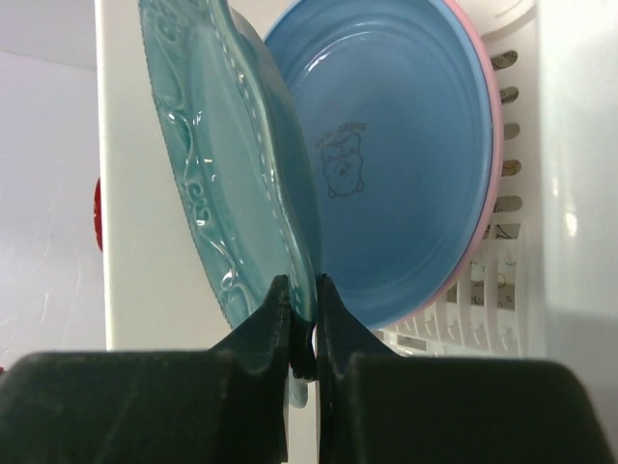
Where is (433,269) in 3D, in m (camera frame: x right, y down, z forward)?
(0.060, 0.016, 0.183)

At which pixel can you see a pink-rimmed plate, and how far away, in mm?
(488, 145), 153 mm

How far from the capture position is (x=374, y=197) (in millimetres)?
220

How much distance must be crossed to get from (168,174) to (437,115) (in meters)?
0.185

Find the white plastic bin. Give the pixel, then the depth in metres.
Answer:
[502,281], 0.198 metres

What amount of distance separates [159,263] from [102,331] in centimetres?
67.7

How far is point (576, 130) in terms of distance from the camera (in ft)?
0.563

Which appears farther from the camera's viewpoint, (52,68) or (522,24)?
(52,68)

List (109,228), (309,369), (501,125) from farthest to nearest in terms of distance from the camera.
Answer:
(109,228) > (501,125) > (309,369)

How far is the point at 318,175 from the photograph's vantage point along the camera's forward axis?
25.4 cm

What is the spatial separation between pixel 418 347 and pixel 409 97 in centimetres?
14.7

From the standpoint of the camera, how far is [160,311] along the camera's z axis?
26.7 cm

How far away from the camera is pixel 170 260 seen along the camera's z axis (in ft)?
0.890

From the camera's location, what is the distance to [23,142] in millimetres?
697

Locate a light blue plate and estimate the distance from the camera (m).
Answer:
(396,164), 0.207 m

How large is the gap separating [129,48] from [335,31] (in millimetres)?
141

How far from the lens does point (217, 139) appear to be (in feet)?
0.689

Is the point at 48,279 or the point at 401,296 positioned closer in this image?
the point at 401,296

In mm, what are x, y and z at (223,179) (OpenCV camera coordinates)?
(-50, -33, 223)

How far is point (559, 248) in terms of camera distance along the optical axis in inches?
7.01

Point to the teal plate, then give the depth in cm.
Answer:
[231,184], 21.6 cm
